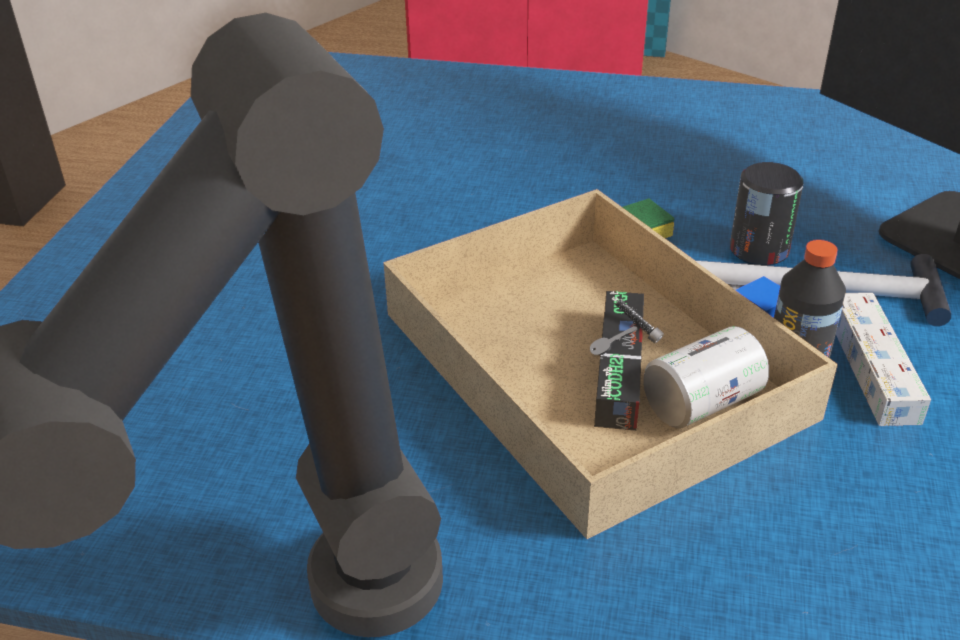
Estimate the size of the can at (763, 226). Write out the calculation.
Actual size ≈ 12.5 cm
Edges: (758, 264), (774, 162)
Size in pixels = sqrt((774 - 758)^2 + (264 - 162)^2) = 103 px
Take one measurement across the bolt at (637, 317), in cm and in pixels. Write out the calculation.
Actual size ≈ 6.3 cm
Edges: (619, 299), (659, 339)
Size in pixels = sqrt((659 - 619)^2 + (339 - 299)^2) = 57 px
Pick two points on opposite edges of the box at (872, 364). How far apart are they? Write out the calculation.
Actual size ≈ 5.5 cm
Edges: (854, 373), (903, 350)
Size in pixels = sqrt((903 - 854)^2 + (373 - 350)^2) = 54 px
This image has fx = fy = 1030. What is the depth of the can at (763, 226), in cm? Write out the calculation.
Distance from the camera = focal length * actual size / size in pixels = 1030 * 12.5 / 103 = 125.0 cm
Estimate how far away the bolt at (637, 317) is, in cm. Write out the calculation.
Distance from the camera = focal length * actual size / size in pixels = 1030 * 6.3 / 57 = 113.8 cm
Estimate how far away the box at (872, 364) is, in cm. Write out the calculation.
Distance from the camera = focal length * actual size / size in pixels = 1030 * 5.5 / 54 = 104.9 cm
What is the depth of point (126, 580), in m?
0.918
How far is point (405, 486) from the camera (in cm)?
80.1
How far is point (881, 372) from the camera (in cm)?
107.0
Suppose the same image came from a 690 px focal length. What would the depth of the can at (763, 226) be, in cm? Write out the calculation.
Distance from the camera = focal length * actual size / size in pixels = 690 * 12.5 / 103 = 83.7 cm
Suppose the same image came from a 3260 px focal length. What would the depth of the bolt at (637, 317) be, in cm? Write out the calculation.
Distance from the camera = focal length * actual size / size in pixels = 3260 * 6.3 / 57 = 360.3 cm
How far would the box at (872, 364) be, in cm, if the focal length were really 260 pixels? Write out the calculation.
Distance from the camera = focal length * actual size / size in pixels = 260 * 5.5 / 54 = 26.5 cm
